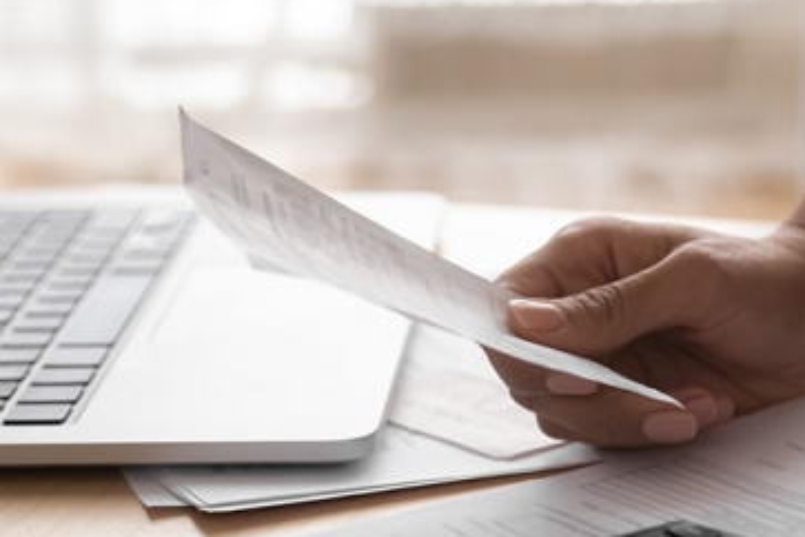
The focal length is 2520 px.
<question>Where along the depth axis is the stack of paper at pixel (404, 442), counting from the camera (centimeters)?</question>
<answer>86.3</answer>
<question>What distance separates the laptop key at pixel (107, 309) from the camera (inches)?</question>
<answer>38.2</answer>
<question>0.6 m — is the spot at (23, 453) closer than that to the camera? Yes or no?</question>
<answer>no</answer>
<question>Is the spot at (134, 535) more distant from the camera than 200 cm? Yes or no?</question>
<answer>no</answer>
